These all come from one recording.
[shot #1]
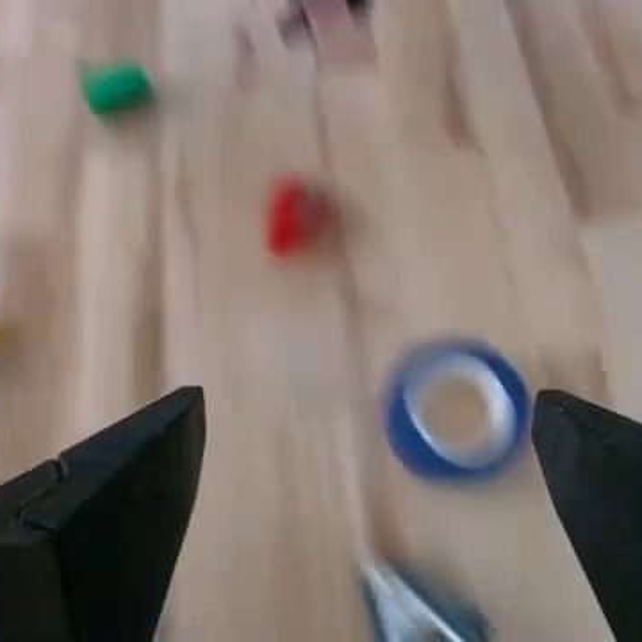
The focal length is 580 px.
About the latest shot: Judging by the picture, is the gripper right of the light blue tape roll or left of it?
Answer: left
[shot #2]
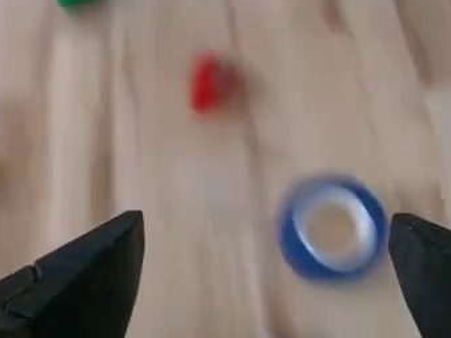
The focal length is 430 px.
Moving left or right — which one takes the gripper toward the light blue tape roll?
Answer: right
